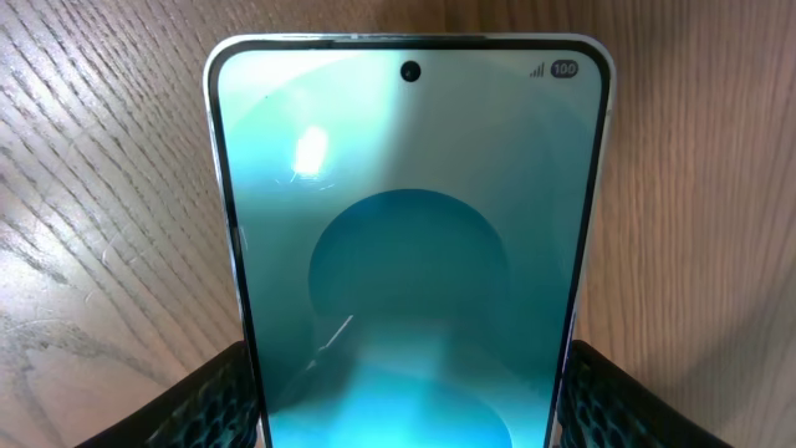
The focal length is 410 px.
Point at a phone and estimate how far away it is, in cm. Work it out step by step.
Location: (407, 144)
Endpoints: (229, 241), (585, 241)
Size in the image = 585 - 229 = 356 px
Actual size ~ 7.0 cm
Depth = focal length * actual size / size in the image = 410 * 7.0 / 356 = 8.1 cm
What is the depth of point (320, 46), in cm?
6.8
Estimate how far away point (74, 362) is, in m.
0.190
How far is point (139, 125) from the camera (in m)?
0.155
